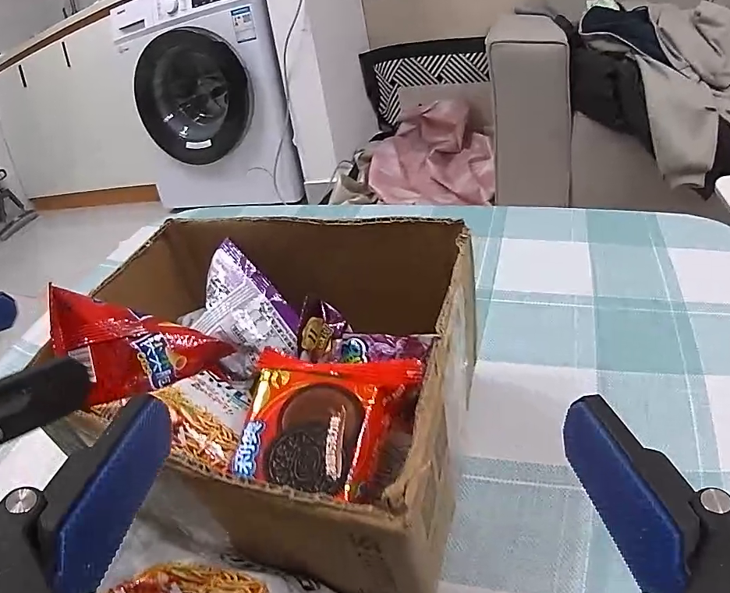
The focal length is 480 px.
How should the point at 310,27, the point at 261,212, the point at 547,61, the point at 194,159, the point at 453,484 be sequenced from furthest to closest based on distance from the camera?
the point at 194,159
the point at 310,27
the point at 547,61
the point at 261,212
the point at 453,484

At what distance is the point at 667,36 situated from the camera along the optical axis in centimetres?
99.5

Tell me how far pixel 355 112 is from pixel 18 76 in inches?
71.83

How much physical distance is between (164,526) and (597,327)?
31.2cm

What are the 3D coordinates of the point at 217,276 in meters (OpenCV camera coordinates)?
(-0.091, -0.012, 0.284)

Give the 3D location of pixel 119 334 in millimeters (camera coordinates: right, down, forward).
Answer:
(-126, 21, 223)

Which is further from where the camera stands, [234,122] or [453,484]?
[234,122]

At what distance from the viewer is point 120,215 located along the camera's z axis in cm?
203.7

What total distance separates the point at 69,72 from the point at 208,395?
7.318 ft

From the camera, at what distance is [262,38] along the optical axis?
1382mm

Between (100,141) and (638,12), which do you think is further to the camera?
(100,141)

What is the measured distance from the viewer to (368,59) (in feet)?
5.755

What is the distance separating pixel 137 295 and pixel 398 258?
16.6cm

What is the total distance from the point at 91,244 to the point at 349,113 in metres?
1.239

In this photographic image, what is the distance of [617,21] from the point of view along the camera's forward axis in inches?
43.58

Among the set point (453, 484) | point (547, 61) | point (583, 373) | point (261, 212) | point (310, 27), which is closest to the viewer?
point (453, 484)

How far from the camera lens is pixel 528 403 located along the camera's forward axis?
0.924ft

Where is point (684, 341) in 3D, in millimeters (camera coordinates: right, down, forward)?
(230, 36, 290)

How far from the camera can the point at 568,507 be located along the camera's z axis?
0.717ft

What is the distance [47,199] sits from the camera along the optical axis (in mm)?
2266

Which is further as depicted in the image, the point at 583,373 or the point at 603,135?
the point at 603,135

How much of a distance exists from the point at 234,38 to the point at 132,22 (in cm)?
47.2

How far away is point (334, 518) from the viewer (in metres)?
0.132
